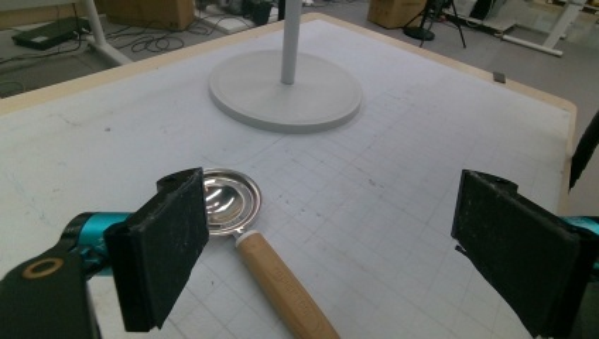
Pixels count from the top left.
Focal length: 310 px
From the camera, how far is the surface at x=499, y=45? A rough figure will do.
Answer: 271 cm
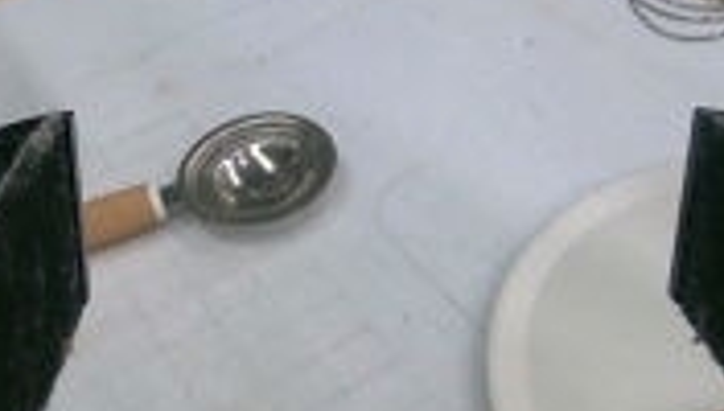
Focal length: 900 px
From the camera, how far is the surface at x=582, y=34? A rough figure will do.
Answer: 47 cm
